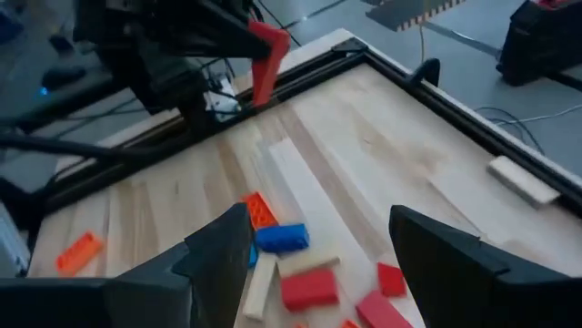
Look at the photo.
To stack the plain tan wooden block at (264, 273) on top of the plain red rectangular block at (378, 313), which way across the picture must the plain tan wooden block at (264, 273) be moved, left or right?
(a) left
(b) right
b

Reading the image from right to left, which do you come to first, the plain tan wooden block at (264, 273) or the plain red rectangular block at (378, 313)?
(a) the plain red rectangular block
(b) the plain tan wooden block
a

